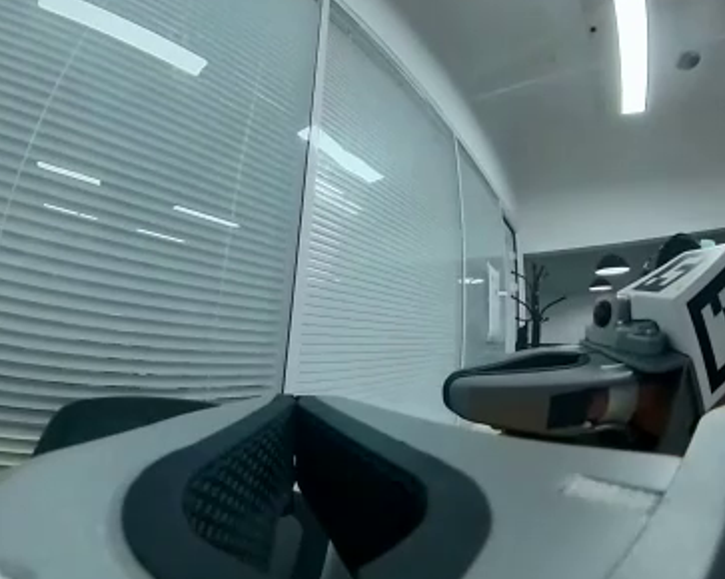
> Straight-line distance, pixel (x=378, y=248) to pixel (x=512, y=62) in centimetres?
222.6
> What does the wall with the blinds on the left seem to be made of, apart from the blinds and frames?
Glass panels
> So how far is pixel (x=562, y=288) from the spot at (x=116, y=424) in centimetres?
368.4
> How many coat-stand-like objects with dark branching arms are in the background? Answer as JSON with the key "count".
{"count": 1}
> does the camera sit more than 300 centimeters from pixel (x=512, y=62)
Yes or no?
No.
> Tell me the distance from the viewpoint to the spot at (x=116, y=424). [centimetres]
28.1
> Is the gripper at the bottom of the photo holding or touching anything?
No, the gripper doesn't appear to be holding or touching anything.
